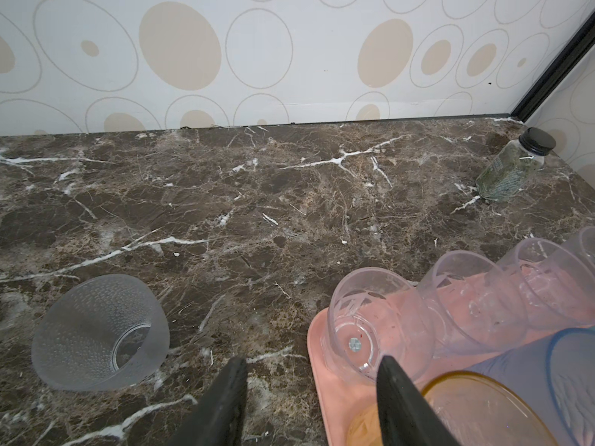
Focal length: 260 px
Question: If the robot's rightward approach in the camera view was meant to end in line with the black lid, which error did it make, overshot or stopped short?
Answer: stopped short

Question: Which side, left or right, should the arm veer to deliberately nudge the black lid?
Answer: right

